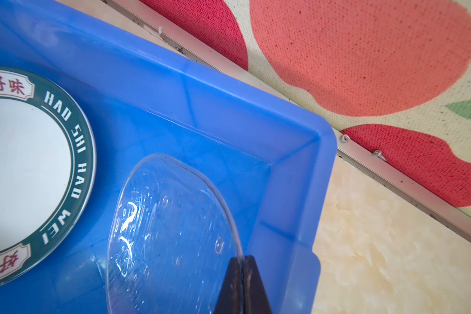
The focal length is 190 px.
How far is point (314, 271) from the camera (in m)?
0.11
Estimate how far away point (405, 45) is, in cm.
14.6
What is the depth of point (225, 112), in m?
0.16
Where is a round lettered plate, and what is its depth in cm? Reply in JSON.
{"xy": [32, 143], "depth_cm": 17.6}
